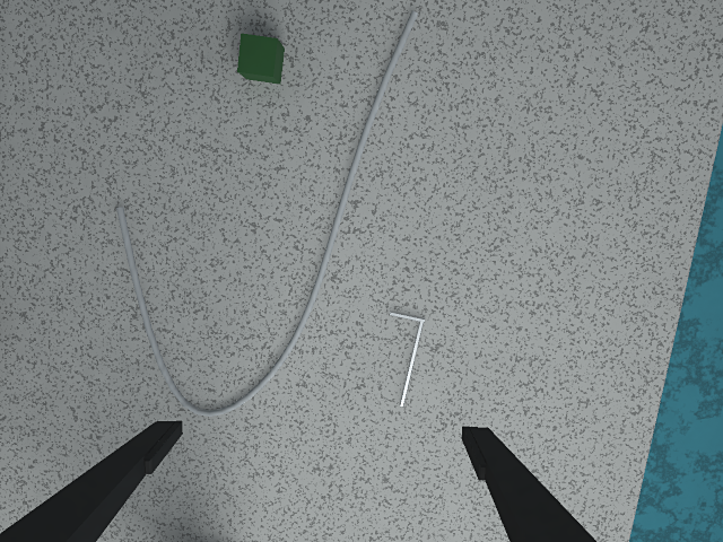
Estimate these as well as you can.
What is the distance between the camera and the block at (x=260, y=59)? Use a full sentence. The camera depth at the block at (x=260, y=59) is 38 centimetres.
Quick one: depth of the hex key at (x=414, y=350)? Use a full sentence. The photo places the hex key at (x=414, y=350) at a depth of 43 centimetres.
Looking at this photo, what's the depth of the point at (x=96, y=102)? Use a full sentence. The depth of the point at (x=96, y=102) is 41 centimetres.
Along the viewing direction, how far away is the point at (x=72, y=92)? Use a full sentence. The point at (x=72, y=92) appears at a camera distance of 41 centimetres.
Need depth of the point at (x=164, y=372) from the camera. Use a full sentence. Looking through the camera, the point at (x=164, y=372) is about 44 centimetres away.
